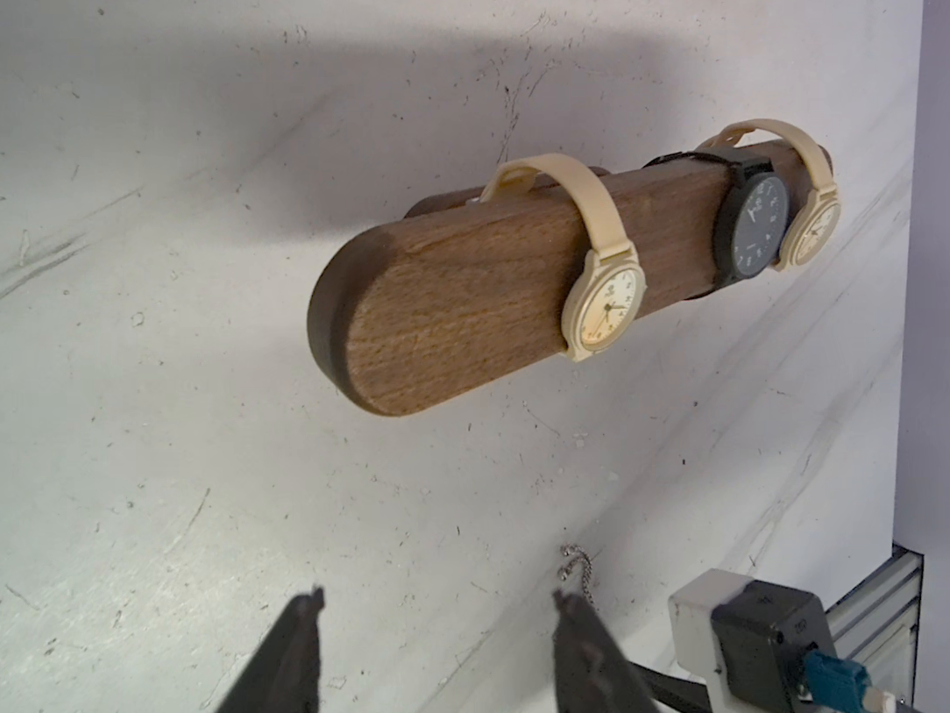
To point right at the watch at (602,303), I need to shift 0.050 m to the right and 0.001 m up.
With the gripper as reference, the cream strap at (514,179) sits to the right.
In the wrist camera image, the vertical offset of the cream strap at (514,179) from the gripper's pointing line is 0.029 m up.
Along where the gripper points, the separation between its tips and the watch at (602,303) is 0.104 m.
